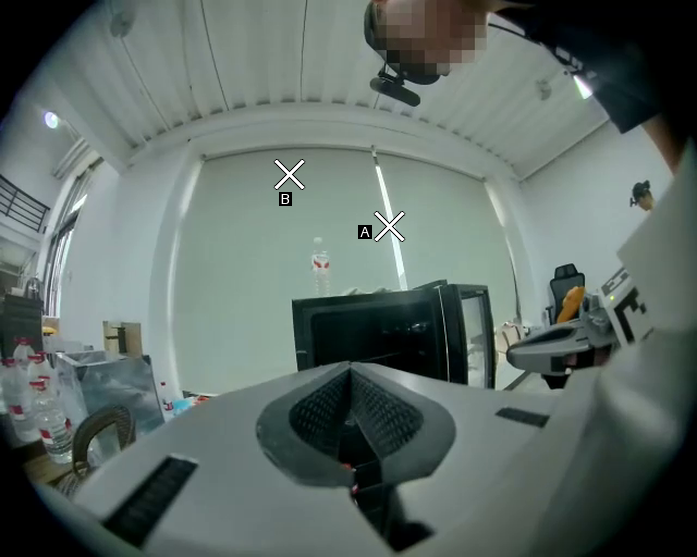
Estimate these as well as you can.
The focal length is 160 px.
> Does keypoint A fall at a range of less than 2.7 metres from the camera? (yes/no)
Yes.
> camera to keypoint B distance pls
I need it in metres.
1.27
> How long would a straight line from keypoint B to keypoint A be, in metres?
1.00
